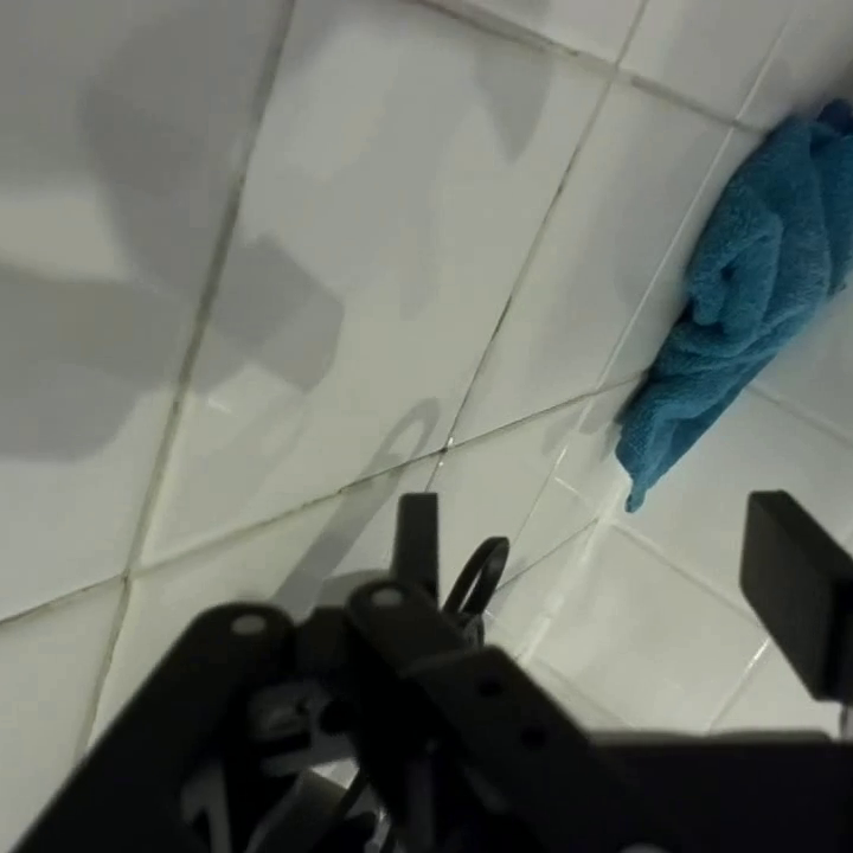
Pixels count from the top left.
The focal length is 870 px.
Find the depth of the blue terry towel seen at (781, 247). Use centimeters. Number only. 35.1
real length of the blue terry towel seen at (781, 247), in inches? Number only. 7.4
